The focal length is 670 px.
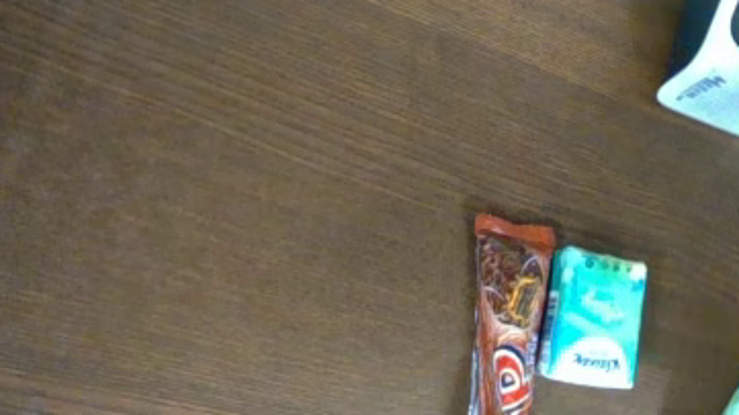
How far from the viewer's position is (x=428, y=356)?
0.38 meters

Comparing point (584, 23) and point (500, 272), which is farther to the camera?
point (584, 23)

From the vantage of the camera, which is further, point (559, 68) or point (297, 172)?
point (559, 68)

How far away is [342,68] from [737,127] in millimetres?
262

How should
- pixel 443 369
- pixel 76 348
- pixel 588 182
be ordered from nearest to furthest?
pixel 76 348 → pixel 443 369 → pixel 588 182

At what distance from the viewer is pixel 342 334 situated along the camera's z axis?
0.38 m

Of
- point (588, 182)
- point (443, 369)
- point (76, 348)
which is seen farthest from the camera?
point (588, 182)

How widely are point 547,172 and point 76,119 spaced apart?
0.26 meters

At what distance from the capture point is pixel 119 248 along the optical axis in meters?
0.36

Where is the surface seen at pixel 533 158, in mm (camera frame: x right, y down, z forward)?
(102, -31, 402)

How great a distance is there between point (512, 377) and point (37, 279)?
9.71 inches

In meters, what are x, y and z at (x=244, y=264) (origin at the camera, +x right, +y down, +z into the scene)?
(-0.065, 0.031, 0.372)

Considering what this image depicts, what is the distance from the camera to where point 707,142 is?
0.42m

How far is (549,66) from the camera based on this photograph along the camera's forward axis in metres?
0.41

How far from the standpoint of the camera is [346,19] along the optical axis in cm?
39.6

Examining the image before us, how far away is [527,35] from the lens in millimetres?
411

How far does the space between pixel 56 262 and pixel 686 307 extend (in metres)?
0.36

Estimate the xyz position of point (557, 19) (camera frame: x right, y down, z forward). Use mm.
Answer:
(121, -121, 415)

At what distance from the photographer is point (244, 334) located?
36.8cm

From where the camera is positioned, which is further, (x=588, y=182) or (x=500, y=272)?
(x=588, y=182)

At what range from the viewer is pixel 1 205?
0.36 meters

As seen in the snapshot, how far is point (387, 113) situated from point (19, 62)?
0.621ft

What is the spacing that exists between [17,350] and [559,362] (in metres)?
0.28
